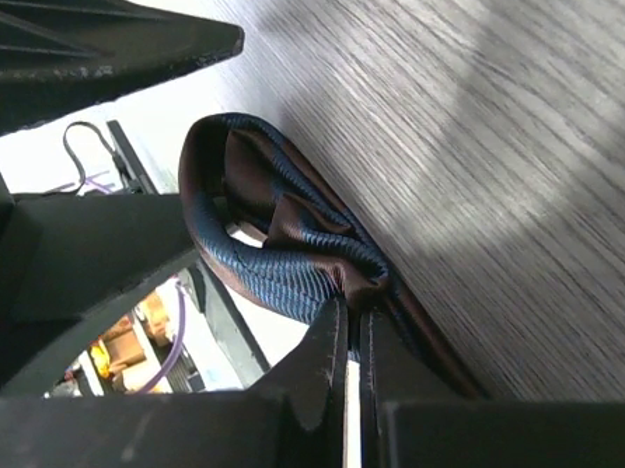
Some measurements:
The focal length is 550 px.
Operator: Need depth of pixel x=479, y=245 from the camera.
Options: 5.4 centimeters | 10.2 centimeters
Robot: 10.2 centimeters
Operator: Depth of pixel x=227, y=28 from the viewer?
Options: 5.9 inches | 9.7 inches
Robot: 5.9 inches
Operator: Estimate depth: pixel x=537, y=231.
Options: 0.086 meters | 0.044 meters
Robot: 0.086 meters
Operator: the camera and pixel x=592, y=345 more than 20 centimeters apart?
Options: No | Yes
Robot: No
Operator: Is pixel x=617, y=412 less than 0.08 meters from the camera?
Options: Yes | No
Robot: Yes
